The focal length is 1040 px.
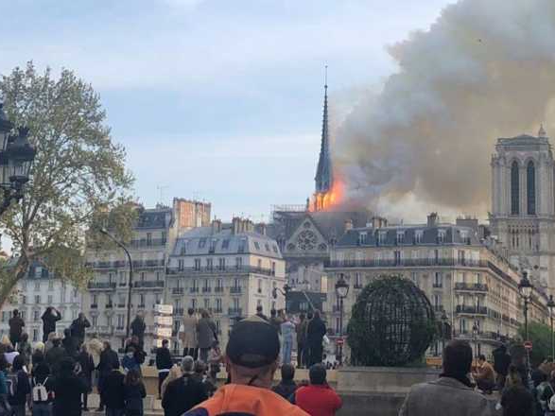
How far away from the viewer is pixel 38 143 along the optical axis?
1579 inches

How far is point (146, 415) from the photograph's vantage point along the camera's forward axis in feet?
76.0

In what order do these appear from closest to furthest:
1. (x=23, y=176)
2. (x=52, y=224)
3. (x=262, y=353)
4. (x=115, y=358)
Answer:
(x=262, y=353), (x=23, y=176), (x=115, y=358), (x=52, y=224)

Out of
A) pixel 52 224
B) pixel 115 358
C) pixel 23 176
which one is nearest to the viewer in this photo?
pixel 23 176

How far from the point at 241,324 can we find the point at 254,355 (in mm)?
161

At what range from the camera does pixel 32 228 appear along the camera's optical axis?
40986 mm

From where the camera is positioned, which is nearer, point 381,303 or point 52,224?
point 381,303

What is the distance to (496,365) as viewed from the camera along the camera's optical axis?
1981cm

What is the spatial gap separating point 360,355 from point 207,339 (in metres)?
3.82

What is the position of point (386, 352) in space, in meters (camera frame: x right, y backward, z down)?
(2.44, -23.26, 3.24)

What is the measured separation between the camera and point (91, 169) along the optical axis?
4152 centimetres

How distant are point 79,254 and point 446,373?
1421 inches

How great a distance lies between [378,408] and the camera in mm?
21375

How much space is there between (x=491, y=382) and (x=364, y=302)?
8.34 m

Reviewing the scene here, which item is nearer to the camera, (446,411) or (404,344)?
(446,411)

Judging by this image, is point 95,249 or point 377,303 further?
point 95,249

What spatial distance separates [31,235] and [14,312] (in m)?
14.8

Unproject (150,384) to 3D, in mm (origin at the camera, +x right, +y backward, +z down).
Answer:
(-3239, -26967, 4525)

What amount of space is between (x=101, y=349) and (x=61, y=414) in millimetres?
7183

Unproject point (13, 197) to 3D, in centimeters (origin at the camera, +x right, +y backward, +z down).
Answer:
(-411, -1656, -17)

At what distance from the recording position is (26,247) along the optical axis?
4097 centimetres

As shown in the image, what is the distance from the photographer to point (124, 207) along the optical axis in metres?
42.5

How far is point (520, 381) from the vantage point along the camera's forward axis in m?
13.7
